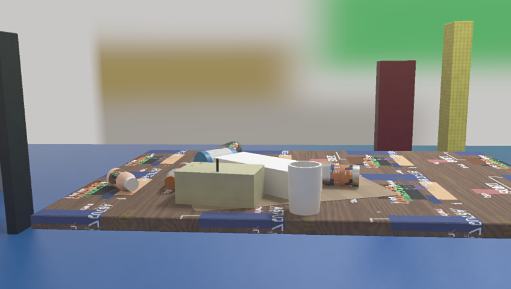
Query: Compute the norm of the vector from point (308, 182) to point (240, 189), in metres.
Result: 0.14
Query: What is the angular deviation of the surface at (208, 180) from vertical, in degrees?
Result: 0
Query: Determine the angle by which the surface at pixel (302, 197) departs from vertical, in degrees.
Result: 3
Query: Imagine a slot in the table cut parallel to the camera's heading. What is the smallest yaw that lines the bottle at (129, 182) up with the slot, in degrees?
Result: 39
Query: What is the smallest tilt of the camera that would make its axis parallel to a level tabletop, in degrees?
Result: 9
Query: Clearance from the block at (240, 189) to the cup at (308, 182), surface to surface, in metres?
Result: 0.07
